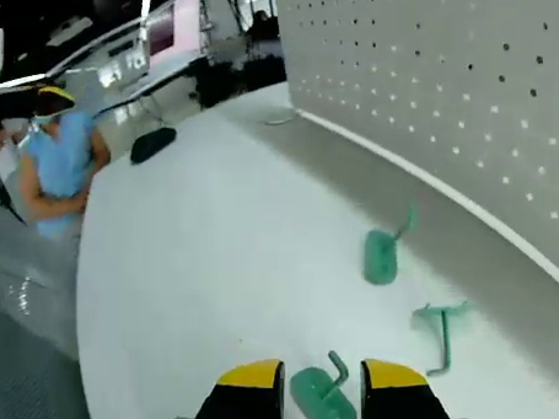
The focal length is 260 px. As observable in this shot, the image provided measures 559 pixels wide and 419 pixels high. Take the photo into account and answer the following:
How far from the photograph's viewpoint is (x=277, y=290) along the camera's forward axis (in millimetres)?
178

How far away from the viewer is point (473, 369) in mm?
101

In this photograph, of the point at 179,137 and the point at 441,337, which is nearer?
the point at 441,337

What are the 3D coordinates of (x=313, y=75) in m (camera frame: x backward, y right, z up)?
(-0.320, 0.040, 0.183)

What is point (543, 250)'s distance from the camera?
0.126 m

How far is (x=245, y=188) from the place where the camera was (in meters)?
0.278

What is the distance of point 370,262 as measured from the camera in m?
0.174

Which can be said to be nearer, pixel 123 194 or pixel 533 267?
pixel 533 267

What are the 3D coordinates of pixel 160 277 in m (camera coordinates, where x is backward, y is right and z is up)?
(-0.212, -0.109, -0.057)

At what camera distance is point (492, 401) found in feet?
0.264

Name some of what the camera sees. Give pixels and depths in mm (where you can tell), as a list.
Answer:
- grey mesh chair [11, 342]
- white perforated mounting plate [514, 96]: 111 mm
- white table [205, 242]: 230 mm

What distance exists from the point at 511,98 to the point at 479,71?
0.031m

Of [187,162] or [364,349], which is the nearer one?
[364,349]

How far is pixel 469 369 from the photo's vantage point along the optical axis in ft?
0.333

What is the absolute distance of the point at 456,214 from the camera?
19.1 centimetres

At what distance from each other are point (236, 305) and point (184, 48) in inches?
29.99

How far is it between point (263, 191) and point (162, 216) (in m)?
0.120

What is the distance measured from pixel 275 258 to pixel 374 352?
0.102m
